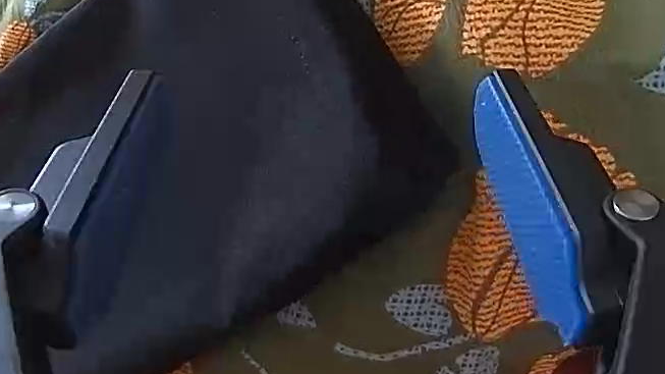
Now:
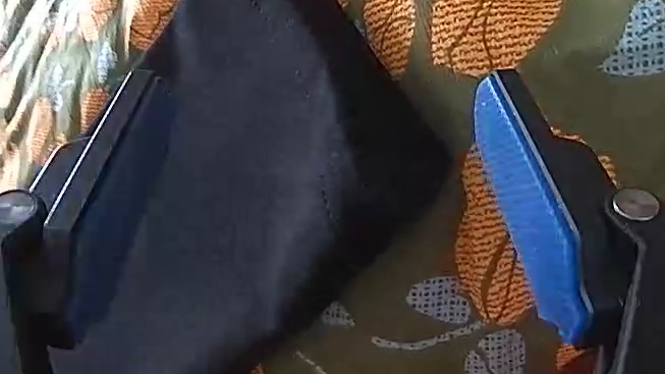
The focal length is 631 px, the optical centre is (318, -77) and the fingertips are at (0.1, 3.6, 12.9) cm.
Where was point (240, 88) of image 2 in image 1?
[216, 48]
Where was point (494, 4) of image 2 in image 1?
[536, 1]
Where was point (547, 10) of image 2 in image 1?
[589, 16]
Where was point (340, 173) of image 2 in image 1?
[358, 158]
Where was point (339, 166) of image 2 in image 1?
[357, 151]
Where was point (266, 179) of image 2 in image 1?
[240, 154]
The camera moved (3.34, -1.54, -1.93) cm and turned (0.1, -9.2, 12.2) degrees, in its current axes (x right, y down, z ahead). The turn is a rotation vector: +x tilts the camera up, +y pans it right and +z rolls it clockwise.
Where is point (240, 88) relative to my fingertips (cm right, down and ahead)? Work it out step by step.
Match in image 1: (216, 48)
Lens distortion: small
With the camera's turn undone = (216, 48) rotated by (-0.1, 9.2, -12.2) degrees = (346, 56)
Parallax in x = 346 - 240 = 106 px
Pixels from centre = 346 - 318 = 28 px
Depth = (focal length * move right - pixels from centre * move ahead) / parallax = (631 * 3.34 - 28 * (-1.93)) / 106 = (2107.54 - (-54.04)) / 106 = 2161.58 / 106 = 20.4 cm
Right of the camera ~ -2.6 cm
Down from the camera ~ 5.5 cm
Offset = (right, down, depth) - fingertips = (-2.6, 5.5, 20.4) - (0.1, 3.6, 12.9) = (-2.7, 1.9, 7.5) cm
Between the fingers? no
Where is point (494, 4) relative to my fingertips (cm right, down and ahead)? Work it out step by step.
Match in image 1: (536, 1)
Lens distortion: small
With the camera's turn undone = (536, 1) rotated by (-0.1, 9.2, -12.2) degrees = (669, -55)
Parallax in x = 669 - 494 = 175 px
Pixels from centre = 669 - 318 = 351 px
Depth = (focal length * move right - pixels from centre * move ahead) / parallax = (631 * 3.34 - 351 * (-1.93)) / 175 = (2107.54 - (-677.43)) / 175 = 2784.97 / 175 = 15.9 cm
Right of the camera ~ 4.6 cm
Down from the camera ~ 2.1 cm
Offset = (right, down, depth) - fingertips = (4.6, 2.1, 15.9) - (0.1, 3.6, 12.9) = (4.5, -1.5, 3.0) cm
Between the fingers? no
